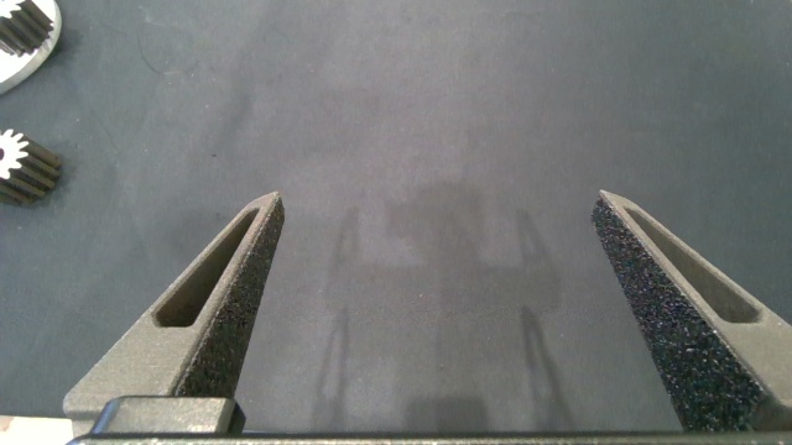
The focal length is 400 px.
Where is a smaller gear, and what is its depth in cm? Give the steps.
Pixel: (29, 162)
Endpoints: (30, 140), (30, 203)
Span in pixels = 203 − 140 = 63 px
Actual span ≈ 4.0 cm
Depth = focal length × actual span ÷ span in pixels = 400 × 4.0 ÷ 63 = 25.4 cm
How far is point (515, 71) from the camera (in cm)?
28.2
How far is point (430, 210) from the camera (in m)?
0.244
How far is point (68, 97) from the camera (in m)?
0.289
